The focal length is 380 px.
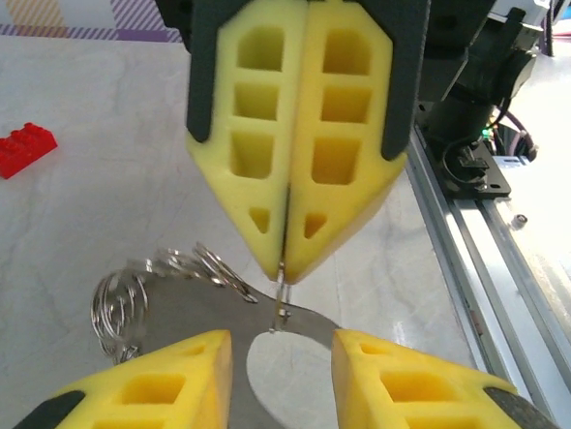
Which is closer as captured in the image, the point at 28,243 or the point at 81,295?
the point at 81,295

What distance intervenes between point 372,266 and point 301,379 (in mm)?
114

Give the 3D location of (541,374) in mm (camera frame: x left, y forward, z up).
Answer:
(-183, 274, -114)

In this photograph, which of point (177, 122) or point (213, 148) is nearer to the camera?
point (213, 148)

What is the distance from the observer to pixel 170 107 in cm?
47.3

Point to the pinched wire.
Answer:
(281,290)

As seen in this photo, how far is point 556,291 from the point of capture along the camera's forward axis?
12.61 inches

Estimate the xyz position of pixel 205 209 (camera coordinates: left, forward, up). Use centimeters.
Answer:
(7.6, 36.0, 0.5)

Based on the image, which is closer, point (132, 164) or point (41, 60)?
point (132, 164)

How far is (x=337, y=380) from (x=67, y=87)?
0.54 meters

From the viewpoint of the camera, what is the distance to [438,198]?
391mm

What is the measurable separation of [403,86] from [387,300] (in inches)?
9.88

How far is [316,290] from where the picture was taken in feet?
1.01

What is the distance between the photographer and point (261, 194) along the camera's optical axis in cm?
8.5

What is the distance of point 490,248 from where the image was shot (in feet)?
1.15

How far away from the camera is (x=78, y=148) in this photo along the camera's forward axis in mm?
408

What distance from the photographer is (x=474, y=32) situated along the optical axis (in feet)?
0.38

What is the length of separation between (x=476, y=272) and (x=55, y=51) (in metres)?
0.63
